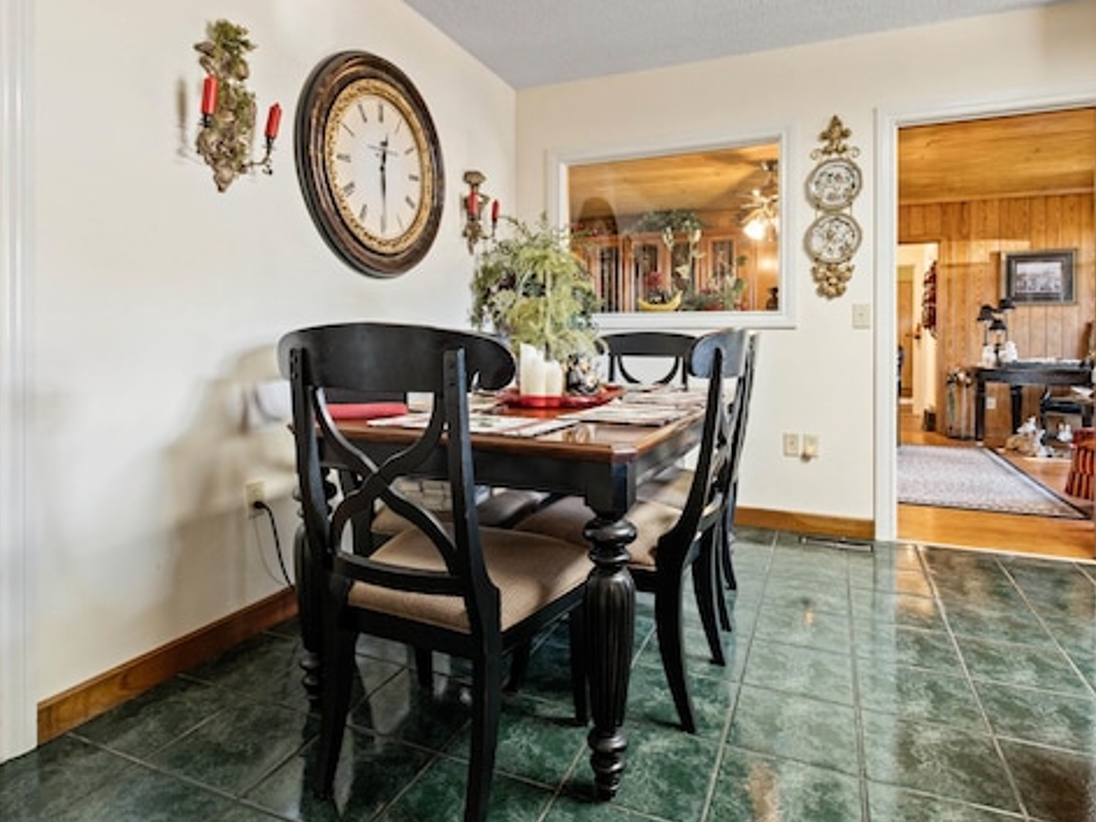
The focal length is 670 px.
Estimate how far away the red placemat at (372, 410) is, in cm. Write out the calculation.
Opposite edges: (328, 412), (408, 410)
Actual size ≈ 22.6 cm
Size in pixels = √((408 - 328)² + (412 - 410)²) = 80 px
Depth = focal length · actual size / size in pixels = 670 · 22.6 / 80 = 189.3 cm
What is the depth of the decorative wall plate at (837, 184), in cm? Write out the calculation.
Opposite edges: (804, 184), (863, 184)
Actual size ≈ 28.9 cm
Size in pixels = 863 - 804 = 59 px
Depth = focal length · actual size / size in pixels = 670 · 28.9 / 59 = 328.2 cm
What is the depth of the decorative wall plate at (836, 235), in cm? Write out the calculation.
Opposite edges: (804, 237), (862, 237)
Actual size ≈ 28.6 cm
Size in pixels = 862 - 804 = 58 px
Depth = focal length · actual size / size in pixels = 670 · 28.6 / 58 = 330.4 cm
